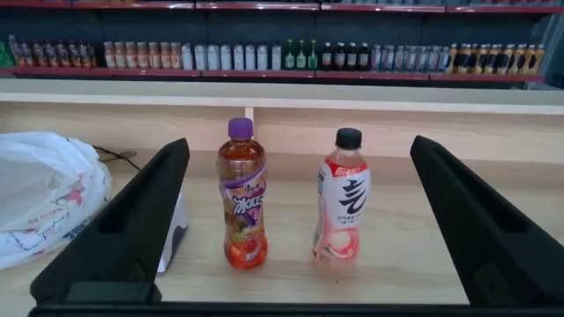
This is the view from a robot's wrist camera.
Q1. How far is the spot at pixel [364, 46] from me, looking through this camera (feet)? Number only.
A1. 6.8

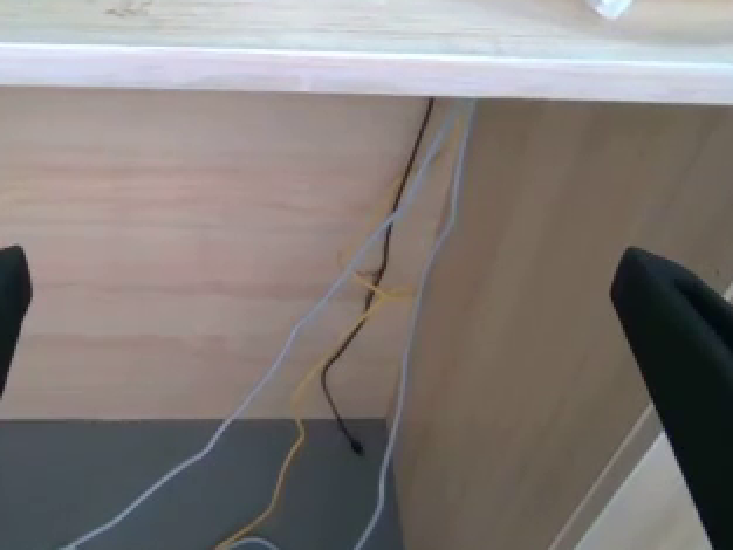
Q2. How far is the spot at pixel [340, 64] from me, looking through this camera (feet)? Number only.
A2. 1.0

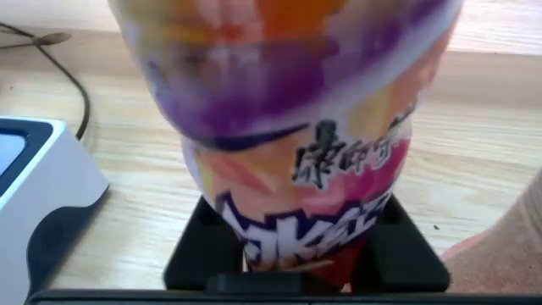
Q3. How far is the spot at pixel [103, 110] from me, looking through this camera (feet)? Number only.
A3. 1.0

